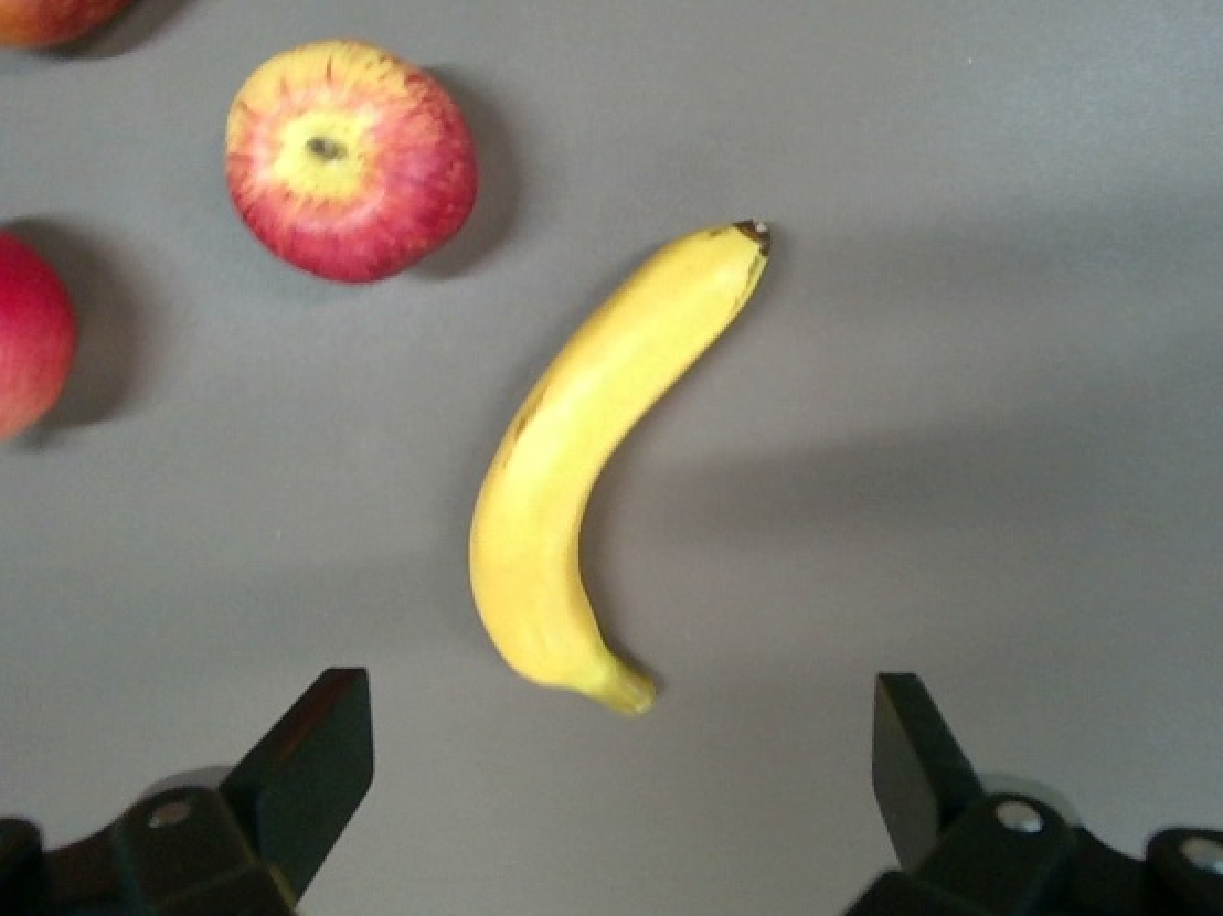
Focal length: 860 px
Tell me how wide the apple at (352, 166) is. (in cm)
7.3 centimeters
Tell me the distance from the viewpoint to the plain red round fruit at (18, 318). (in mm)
275 millimeters
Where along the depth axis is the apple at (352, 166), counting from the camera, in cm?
25.2 centimeters
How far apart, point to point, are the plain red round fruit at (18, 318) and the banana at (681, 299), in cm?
21.6 centimeters
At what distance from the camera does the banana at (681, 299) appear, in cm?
28.5 centimeters
